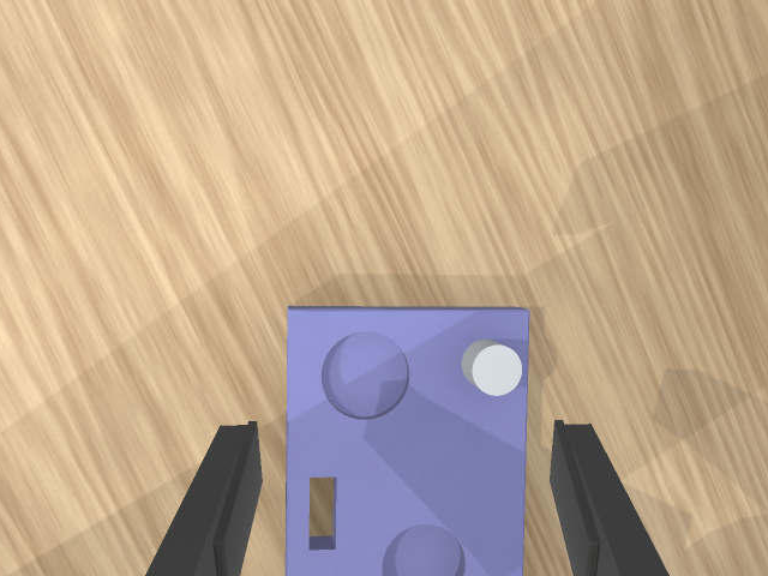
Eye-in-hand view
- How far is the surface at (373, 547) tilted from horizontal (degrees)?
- 0 deg
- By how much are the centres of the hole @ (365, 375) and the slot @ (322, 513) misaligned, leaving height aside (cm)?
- 4 centimeters
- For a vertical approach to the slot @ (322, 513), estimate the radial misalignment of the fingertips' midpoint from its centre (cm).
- 3 centimeters
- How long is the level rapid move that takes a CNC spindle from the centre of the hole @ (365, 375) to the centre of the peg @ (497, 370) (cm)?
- 3 centimeters
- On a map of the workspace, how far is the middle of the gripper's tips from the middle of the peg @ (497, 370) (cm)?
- 3 centimeters
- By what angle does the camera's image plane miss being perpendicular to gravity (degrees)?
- 8 deg
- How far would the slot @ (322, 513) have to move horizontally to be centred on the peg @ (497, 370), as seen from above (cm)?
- 6 centimeters
